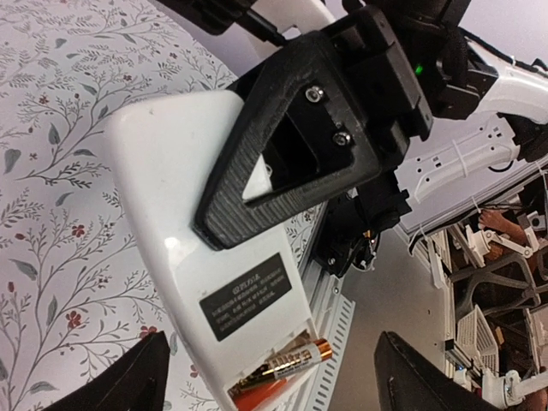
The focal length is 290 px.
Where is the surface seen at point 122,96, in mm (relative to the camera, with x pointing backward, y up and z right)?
(-357, 147, -210)

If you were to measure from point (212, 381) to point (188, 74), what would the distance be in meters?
0.496

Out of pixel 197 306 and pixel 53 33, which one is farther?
pixel 53 33

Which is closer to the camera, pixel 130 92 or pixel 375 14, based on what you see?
pixel 375 14

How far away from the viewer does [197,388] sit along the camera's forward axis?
0.245 metres

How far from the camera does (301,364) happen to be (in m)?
0.106

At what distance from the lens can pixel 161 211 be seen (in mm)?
81

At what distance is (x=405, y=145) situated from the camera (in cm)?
11.9

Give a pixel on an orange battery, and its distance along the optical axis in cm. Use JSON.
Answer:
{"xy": [287, 370], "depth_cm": 10.4}

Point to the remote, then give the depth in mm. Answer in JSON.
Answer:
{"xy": [180, 214], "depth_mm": 85}

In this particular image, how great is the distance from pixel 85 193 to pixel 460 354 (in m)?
0.866

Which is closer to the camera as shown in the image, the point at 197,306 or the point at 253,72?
the point at 197,306

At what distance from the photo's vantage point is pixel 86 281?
23.1 cm

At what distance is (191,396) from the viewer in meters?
0.236

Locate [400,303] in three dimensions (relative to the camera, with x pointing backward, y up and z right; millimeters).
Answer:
(-537, -211, 265)

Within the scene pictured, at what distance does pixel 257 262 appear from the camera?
102mm

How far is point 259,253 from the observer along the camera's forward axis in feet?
0.336

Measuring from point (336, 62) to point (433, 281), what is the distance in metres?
0.771

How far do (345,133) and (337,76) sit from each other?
0.075 ft
